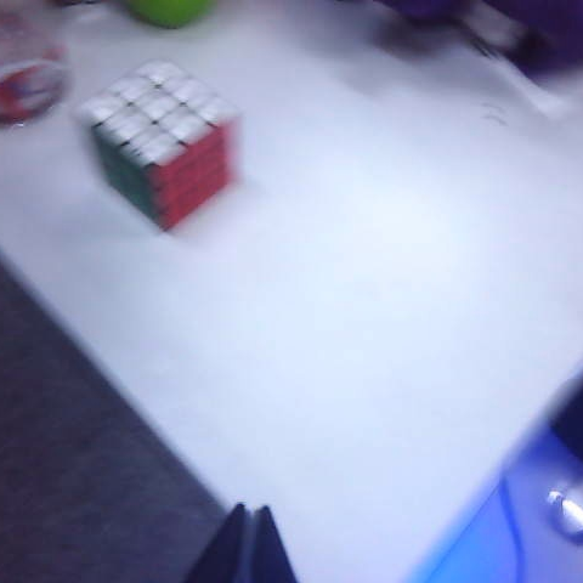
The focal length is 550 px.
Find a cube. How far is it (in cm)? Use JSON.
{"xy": [162, 128], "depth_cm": 27.2}
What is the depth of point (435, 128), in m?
0.368
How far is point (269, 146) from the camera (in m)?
0.347
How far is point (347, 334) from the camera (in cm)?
28.9
